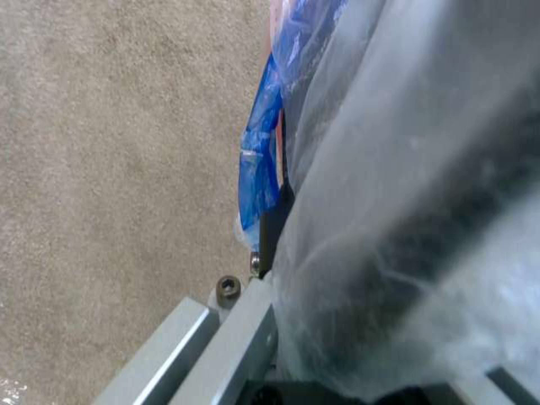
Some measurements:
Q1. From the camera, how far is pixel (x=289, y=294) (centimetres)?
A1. 7.6

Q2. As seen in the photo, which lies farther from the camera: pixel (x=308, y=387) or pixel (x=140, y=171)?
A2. pixel (x=140, y=171)

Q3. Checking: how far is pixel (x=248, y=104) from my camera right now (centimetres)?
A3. 36.7

